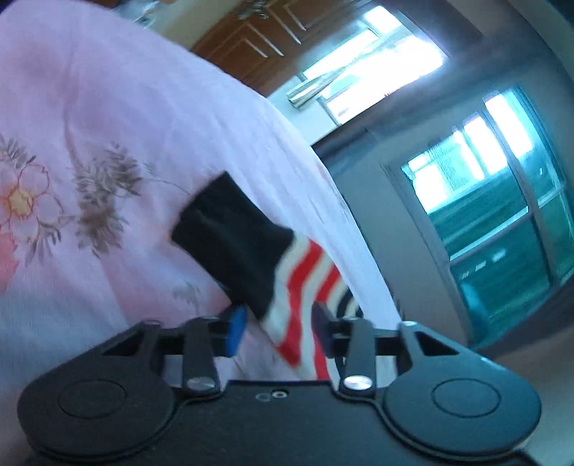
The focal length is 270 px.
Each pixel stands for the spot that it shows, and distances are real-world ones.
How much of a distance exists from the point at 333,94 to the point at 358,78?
1.132 feet

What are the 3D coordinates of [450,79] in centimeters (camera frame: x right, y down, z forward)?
(111.5, -108.0, 121.1)

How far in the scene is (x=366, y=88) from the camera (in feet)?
7.621

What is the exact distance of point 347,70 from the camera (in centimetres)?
241.9

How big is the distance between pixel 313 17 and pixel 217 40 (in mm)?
754

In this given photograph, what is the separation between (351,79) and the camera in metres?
2.438

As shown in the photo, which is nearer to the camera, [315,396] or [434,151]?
[315,396]

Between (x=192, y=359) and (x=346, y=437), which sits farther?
(x=192, y=359)

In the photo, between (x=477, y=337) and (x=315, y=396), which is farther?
(x=477, y=337)

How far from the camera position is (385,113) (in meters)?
1.412

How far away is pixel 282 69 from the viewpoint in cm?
185.7

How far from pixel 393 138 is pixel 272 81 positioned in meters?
1.119

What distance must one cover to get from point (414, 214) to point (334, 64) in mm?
2363

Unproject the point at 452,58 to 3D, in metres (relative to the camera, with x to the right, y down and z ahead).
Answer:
(1.154, -1.248, 1.162)

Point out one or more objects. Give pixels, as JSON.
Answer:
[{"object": "black cuff", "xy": [233, 237]}, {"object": "pink floral sheet", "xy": [90, 143]}]

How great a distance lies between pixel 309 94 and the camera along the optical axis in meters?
2.759

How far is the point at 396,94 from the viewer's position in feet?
4.518

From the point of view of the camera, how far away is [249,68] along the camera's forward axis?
5.583 feet
